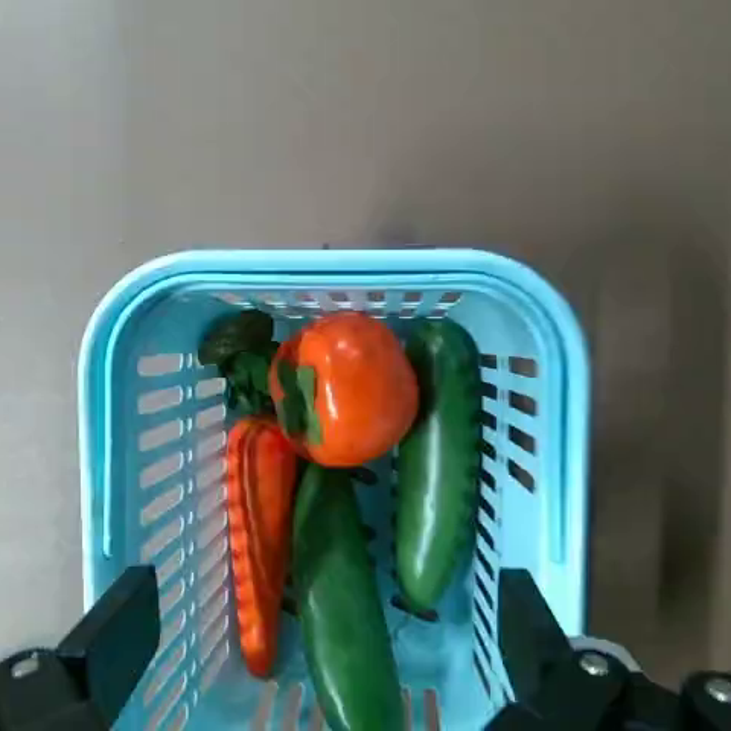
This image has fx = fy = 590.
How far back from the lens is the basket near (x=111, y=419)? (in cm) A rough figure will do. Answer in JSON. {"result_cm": 24}
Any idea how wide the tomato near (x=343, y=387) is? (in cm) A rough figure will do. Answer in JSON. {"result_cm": 8}
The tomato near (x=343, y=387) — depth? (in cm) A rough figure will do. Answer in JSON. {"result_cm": 30}
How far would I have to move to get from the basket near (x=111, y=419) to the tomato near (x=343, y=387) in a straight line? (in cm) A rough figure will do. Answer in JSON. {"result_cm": 11}
